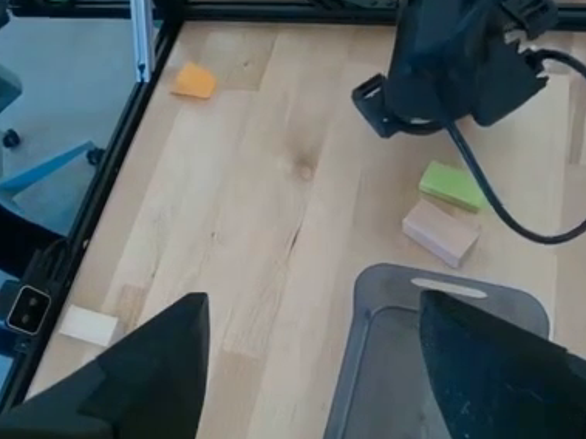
So how far away from us is pixel [528, 88] in this picture (centimetres)? No need to be exact. Tell me briefly.
Approximately 35 cm.

So how far away from us is pixel [529, 350] in this picture (centimetres)? No need to be exact. Tell me briefly.
Approximately 8 cm.

So how far away from us is pixel [566, 360] in this picture (centimetres)? No need to be exact. Tell me briefly.
Approximately 7 cm.

